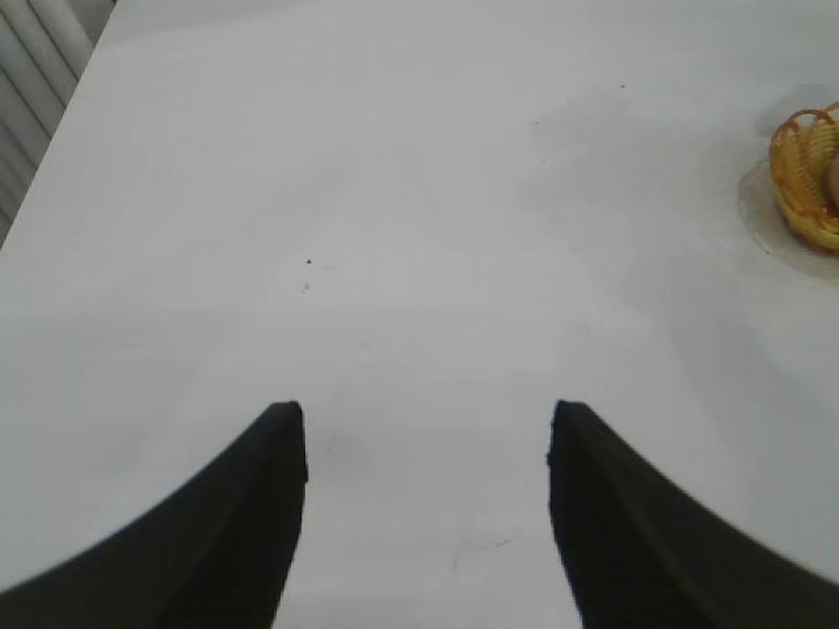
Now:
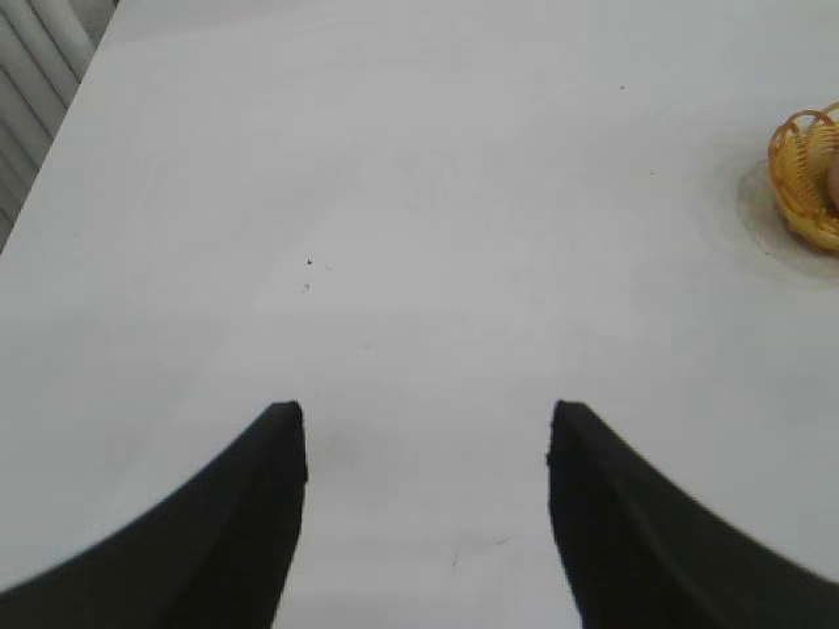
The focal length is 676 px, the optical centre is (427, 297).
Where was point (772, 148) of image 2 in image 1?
[773, 147]
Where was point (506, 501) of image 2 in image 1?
[507, 501]
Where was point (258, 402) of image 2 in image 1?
[258, 404]
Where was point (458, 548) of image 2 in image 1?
[458, 548]
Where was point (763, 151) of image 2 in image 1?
[764, 150]
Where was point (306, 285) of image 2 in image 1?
[305, 284]
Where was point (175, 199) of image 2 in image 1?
[174, 199]
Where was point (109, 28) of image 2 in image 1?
[108, 27]
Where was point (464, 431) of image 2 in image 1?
[464, 431]
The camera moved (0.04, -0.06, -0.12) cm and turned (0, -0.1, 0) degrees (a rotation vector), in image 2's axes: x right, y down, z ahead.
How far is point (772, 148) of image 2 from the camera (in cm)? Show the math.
In image 1: (773, 147)
Lens distortion: small
Corrected for the turn = (773, 147) rotated by (0, 0.1, 0) degrees = (774, 147)
Shift in x = 774 - 772 = 2 px, too small to triangulate
Depth ≈ 44.2 cm
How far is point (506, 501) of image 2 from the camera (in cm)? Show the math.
In image 1: (507, 501)
Lens distortion: small
Corrected for the turn = (507, 501) rotated by (0, 0.1, 0) degrees = (508, 501)
Shift in x = 508 - 506 = 2 px, too small to triangulate
Depth ≈ 34.1 cm
